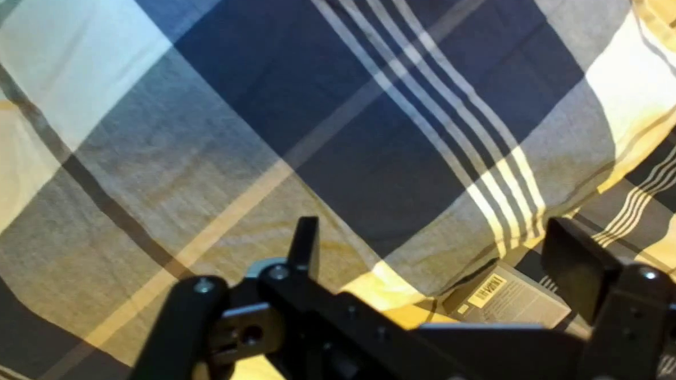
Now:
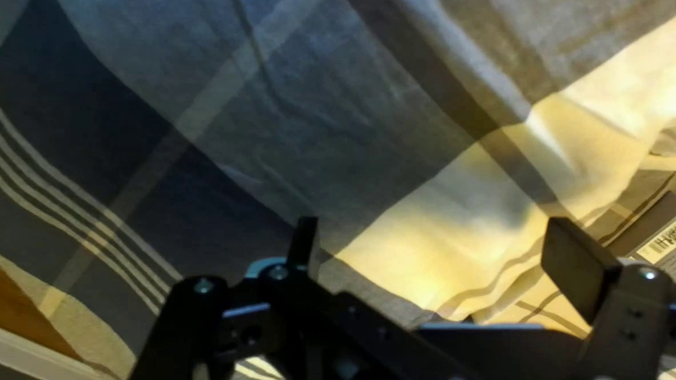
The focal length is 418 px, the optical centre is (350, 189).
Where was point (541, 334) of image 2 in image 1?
on the gripper
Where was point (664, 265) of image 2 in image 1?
[488, 306]
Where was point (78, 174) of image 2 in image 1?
[11, 362]
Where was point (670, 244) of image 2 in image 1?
[489, 292]
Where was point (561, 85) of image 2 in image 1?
hidden
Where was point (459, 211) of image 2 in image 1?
hidden
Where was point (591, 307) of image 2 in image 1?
on the gripper
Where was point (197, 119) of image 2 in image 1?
[99, 335]
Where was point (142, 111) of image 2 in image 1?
[60, 331]
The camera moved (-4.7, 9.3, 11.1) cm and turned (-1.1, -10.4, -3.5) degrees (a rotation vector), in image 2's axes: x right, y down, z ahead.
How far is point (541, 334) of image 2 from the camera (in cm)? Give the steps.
Match in image 1: it moves with the camera, so can't triangulate
Depth by eye ≈ 9.4 cm
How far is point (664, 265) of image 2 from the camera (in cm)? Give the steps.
Match in image 1: (488, 306)
Lens distortion: small
With the camera's turn undone = (488, 306) rotated by (1.1, 10.4, 3.5) degrees = (569, 318)
Disparity in x = 569 − 664 = -95 px
Pixels from centre = 569 − 350 = 219 px
Depth = (focal length × move right − pixels from centre × move ahead) / disparity = (418 × (-4.7) − 219 × 11.1) / (-95) = (-1964.6 − 2430.9) / (-95) = -4395.5 / (-95) = 46.3 cm
